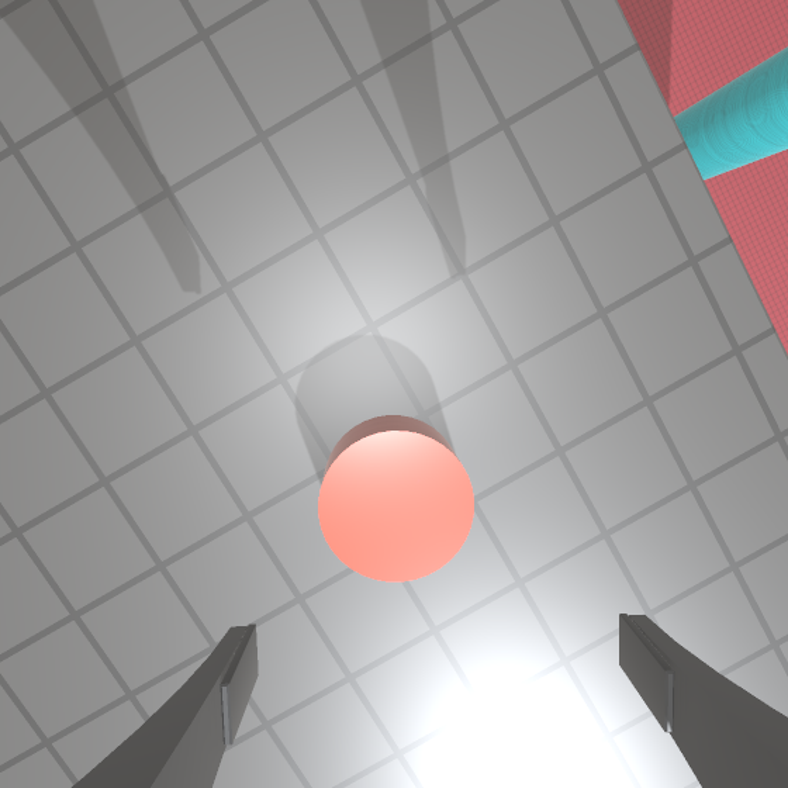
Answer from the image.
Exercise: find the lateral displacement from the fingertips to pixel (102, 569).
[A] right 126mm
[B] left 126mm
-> B
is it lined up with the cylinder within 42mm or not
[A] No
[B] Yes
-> B
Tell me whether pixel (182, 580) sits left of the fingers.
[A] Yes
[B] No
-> A
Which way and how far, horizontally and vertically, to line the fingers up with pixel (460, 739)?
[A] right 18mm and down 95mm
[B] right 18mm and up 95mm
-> A
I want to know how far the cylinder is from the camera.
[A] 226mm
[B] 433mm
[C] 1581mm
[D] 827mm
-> A
